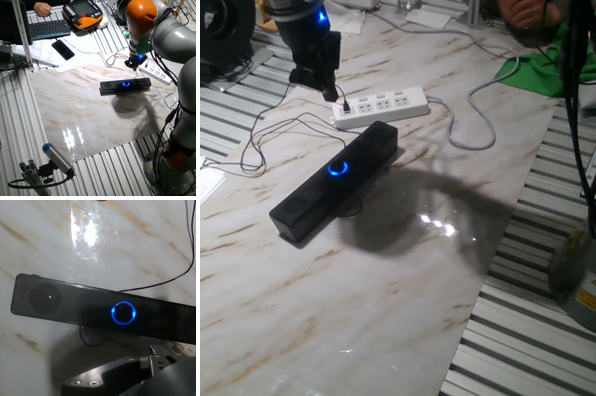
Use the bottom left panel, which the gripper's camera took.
Seen from the camera, the speaker at x=50, y=301 lies at a depth of 0.350 m.
The camera is separated from the knob at x=124, y=313 by 0.364 m.
Edge to edge, the knob at x=124, y=313 spans 0.036 m.
